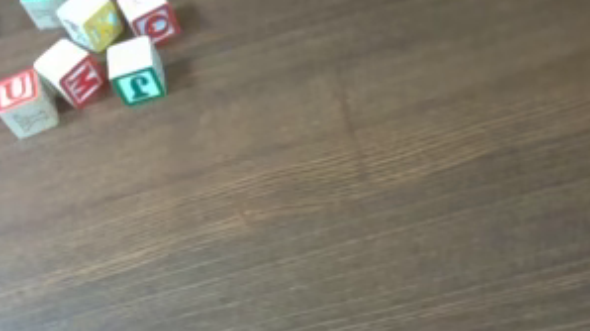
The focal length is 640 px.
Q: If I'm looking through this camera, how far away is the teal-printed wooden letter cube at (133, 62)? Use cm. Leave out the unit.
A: 41.9
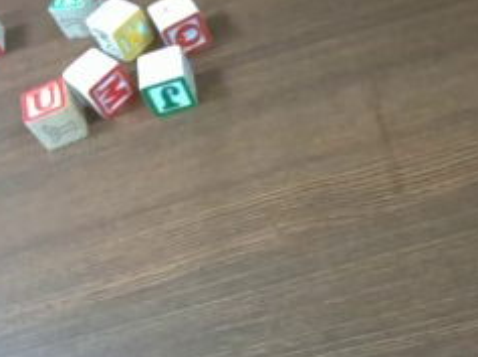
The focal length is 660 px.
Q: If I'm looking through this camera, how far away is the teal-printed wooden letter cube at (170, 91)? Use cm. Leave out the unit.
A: 42.5
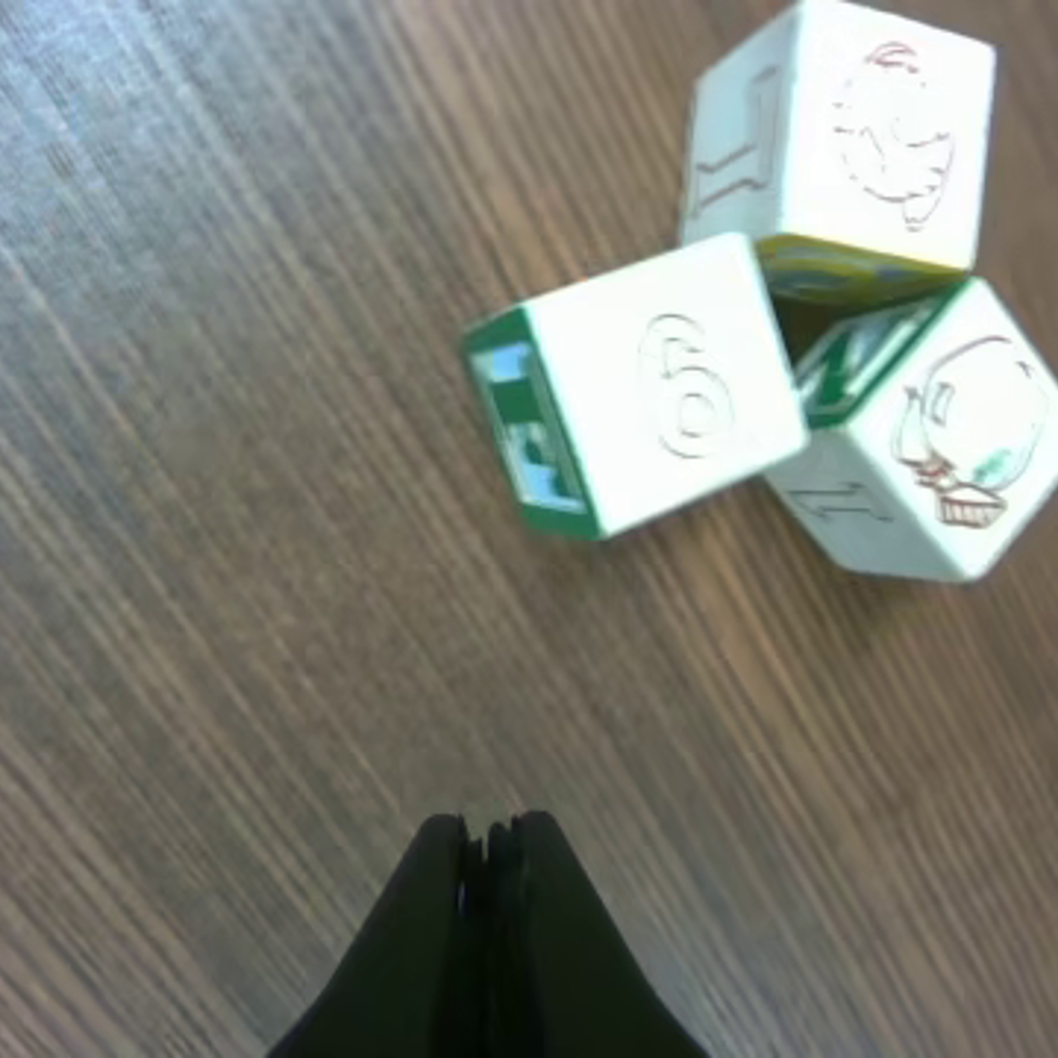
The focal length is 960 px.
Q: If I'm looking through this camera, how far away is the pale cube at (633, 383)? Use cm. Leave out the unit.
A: 11.2
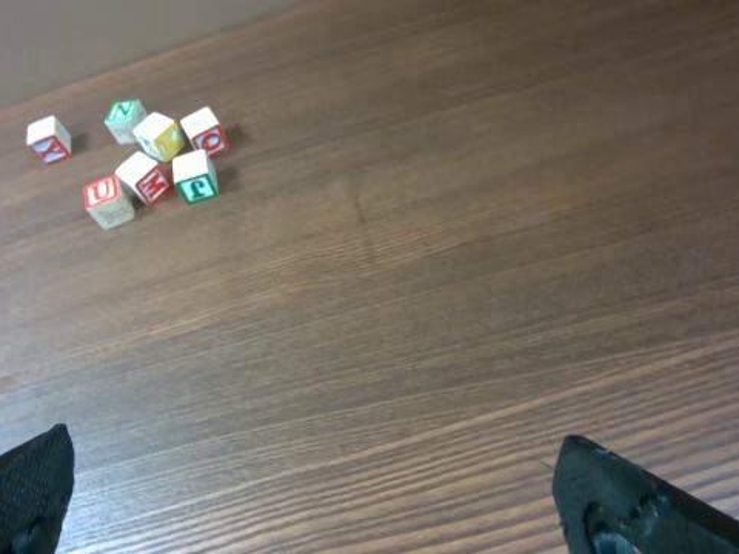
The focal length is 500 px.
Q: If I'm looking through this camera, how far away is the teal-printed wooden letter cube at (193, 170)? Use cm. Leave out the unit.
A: 42.0
